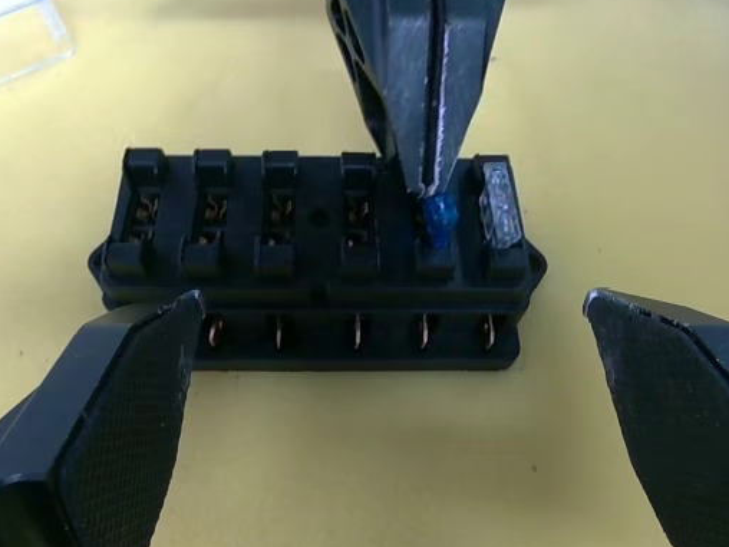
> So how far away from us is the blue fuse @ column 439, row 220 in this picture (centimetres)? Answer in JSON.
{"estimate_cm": 11}
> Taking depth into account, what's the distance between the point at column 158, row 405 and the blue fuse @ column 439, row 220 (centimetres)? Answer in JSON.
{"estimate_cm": 6}
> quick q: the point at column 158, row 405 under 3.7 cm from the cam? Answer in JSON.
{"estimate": false}
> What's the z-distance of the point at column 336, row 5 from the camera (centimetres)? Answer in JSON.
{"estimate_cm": 10}
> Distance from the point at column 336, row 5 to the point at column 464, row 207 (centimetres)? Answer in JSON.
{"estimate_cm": 5}
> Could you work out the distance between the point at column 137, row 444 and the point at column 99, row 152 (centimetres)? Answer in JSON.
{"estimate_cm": 11}
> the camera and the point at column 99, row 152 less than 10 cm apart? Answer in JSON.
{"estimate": false}
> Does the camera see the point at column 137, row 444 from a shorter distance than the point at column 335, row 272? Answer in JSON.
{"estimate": true}
